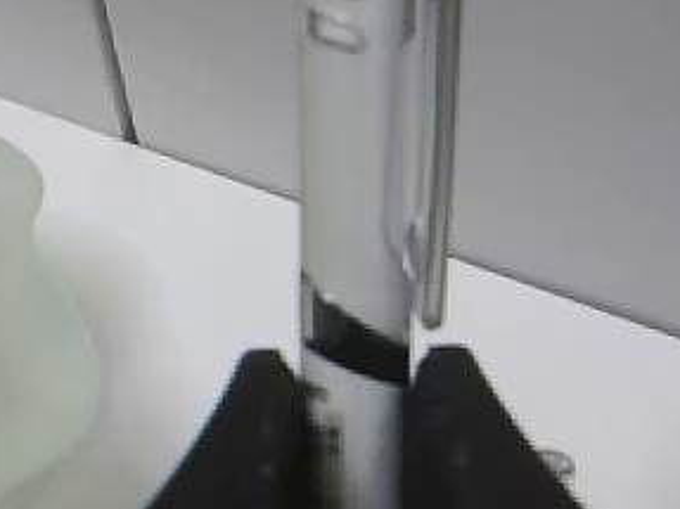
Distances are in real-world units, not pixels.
**Question:** dist point [15, 178] to point [105, 39]?
**Answer:** 0.071 meters

**Question:** dist point [212, 313] to point [254, 121]?
**Answer:** 0.056 meters

**Question:** dist point [278, 110] to point [195, 351]?
**Answer:** 0.070 meters

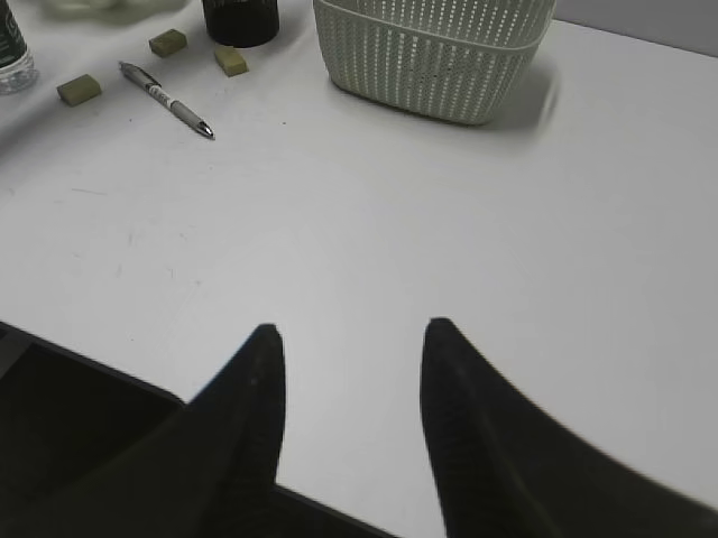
**Question:** dist point [494, 392] to the basket @ [432, 57]?
**Answer:** 0.417 meters

**Question:** dist the erasers @ [79, 91] to the silver pen @ [166, 100]?
**Answer:** 0.078 meters

**Question:** dist the pen holder @ [241, 17] to point [402, 80]?
**Answer:** 0.192 meters

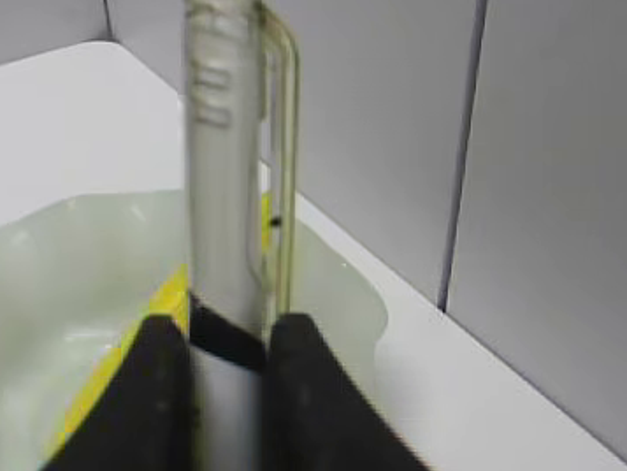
**Question:** dist the pen @ [230, 269] to point [555, 16]?
**Answer:** 0.238 meters

**Question:** dist point [318, 41] to point [287, 396]?
**Answer:** 0.367 meters

**Question:** dist point [475, 195] to point [181, 449]?
**Answer:** 0.301 meters

